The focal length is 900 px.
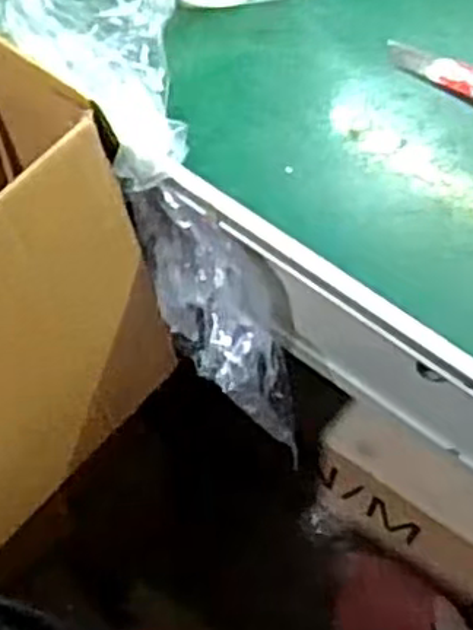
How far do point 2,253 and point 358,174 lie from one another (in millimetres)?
218

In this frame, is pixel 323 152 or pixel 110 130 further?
pixel 323 152

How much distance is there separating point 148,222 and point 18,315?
0.113 meters

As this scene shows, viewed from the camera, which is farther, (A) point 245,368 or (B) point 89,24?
(A) point 245,368

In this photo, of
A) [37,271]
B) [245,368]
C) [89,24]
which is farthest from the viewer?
[245,368]

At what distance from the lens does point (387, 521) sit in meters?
1.116

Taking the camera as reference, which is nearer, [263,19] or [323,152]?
[323,152]

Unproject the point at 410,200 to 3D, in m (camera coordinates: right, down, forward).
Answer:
(0.100, -0.067, 0.530)

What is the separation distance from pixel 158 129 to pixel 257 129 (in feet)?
0.242

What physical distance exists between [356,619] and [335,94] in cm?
82.6

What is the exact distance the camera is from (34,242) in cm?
47.1

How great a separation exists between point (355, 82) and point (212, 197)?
0.137m

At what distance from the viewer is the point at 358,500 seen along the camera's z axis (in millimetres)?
1124

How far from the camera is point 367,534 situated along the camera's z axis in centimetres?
115.9

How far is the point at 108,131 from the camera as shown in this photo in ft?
1.639

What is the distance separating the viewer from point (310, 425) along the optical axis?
1.100m

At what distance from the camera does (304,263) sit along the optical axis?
500 millimetres

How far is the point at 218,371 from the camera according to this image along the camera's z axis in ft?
2.042

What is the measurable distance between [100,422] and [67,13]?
26.4 cm

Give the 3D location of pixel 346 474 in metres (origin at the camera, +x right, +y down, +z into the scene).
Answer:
(0.132, 0.194, 1.107)

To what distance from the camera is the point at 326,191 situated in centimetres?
53.9

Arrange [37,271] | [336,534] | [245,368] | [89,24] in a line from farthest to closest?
[336,534] → [245,368] → [89,24] → [37,271]

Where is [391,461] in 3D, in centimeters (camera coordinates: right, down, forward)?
(17.8, 16.9, 105.4)
